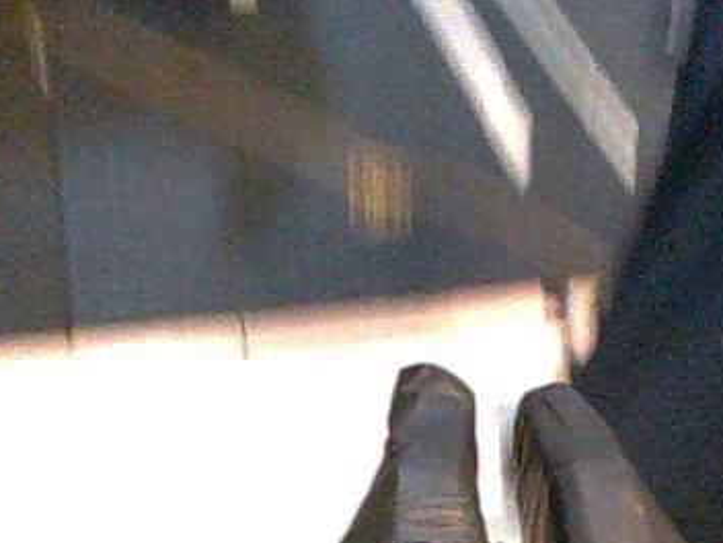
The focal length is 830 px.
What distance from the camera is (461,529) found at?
66 millimetres

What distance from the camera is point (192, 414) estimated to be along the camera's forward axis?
0.901 metres

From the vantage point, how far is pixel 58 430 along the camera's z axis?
863 millimetres

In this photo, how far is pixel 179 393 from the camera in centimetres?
91.5

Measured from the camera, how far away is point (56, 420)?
0.871 meters

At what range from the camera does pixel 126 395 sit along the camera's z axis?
0.902 meters

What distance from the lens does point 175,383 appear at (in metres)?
0.922

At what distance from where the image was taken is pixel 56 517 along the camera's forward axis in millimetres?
811

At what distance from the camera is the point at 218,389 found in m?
0.928
